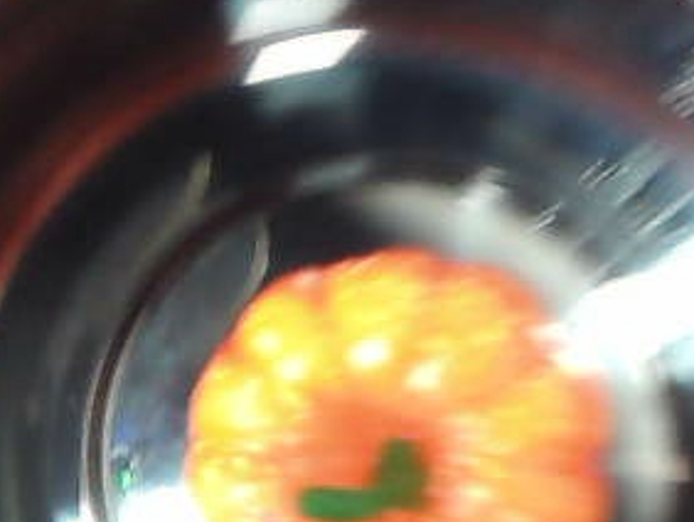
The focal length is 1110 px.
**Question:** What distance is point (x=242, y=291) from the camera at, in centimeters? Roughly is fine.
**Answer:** 25

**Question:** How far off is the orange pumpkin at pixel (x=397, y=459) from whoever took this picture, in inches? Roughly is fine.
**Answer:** 7

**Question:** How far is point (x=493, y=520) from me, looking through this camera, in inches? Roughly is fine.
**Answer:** 7

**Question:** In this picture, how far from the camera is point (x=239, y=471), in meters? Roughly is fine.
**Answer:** 0.19

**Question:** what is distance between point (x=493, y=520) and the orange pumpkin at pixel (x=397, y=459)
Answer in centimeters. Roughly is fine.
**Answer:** 2

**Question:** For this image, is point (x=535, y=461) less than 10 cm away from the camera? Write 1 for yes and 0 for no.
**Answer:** 0

